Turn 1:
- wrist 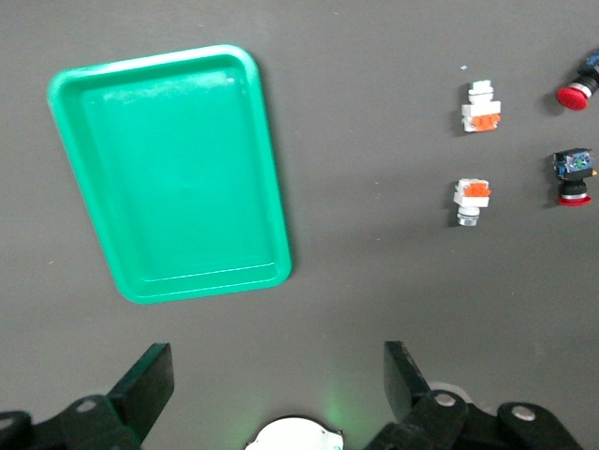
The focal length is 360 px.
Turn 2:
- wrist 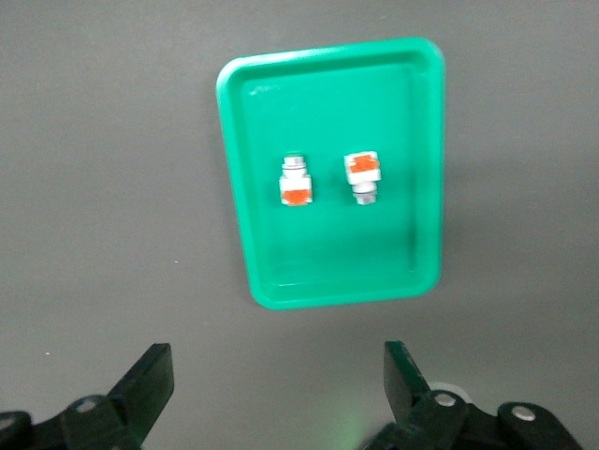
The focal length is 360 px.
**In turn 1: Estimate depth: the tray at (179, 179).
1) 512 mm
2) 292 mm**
1) 512 mm

